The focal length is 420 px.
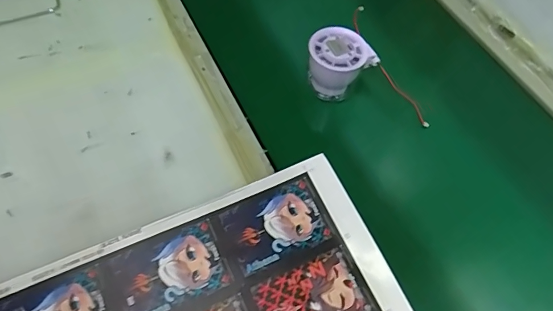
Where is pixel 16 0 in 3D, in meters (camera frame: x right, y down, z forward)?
(-0.294, -0.175, 0.475)

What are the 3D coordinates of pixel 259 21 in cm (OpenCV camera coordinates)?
(-5.4, -42.2, 132.8)

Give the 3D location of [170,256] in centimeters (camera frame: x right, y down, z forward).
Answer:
(-8.5, 8.1, 33.7)

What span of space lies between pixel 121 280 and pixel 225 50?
1137mm

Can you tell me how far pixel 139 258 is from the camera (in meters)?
0.336

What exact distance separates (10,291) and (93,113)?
0.167 meters

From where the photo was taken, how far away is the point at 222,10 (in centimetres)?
121.2

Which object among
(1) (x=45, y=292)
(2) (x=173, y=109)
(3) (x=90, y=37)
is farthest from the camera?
(3) (x=90, y=37)

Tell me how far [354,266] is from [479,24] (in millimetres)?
369

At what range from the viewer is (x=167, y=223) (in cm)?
34.9

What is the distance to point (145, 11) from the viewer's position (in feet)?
1.660

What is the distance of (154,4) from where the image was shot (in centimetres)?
51.7

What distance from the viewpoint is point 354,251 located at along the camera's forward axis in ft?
1.144

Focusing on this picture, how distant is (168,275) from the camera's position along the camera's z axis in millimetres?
331

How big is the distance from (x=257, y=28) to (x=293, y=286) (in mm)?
1139

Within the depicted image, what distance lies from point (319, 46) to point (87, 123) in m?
0.238

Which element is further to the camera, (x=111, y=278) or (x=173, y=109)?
(x=173, y=109)

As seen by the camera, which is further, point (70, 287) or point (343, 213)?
point (343, 213)

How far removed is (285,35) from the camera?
1379mm

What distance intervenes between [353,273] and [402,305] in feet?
0.145

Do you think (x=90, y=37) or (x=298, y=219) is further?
(x=90, y=37)

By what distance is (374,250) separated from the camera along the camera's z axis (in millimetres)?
345

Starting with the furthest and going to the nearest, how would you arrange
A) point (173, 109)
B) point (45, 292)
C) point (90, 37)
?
point (90, 37), point (173, 109), point (45, 292)
